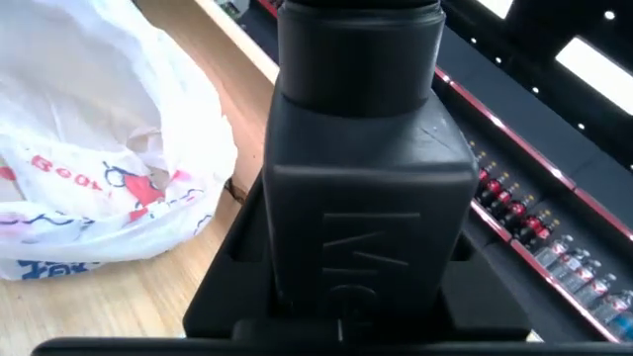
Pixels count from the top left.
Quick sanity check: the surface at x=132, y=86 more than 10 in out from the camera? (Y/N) Y.
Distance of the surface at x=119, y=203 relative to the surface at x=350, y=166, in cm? 30 cm.
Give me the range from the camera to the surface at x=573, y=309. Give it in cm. 158 cm.
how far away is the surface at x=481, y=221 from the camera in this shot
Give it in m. 1.77 m.
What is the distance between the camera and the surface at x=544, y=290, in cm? 164 cm.
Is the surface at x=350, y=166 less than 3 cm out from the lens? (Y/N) N.
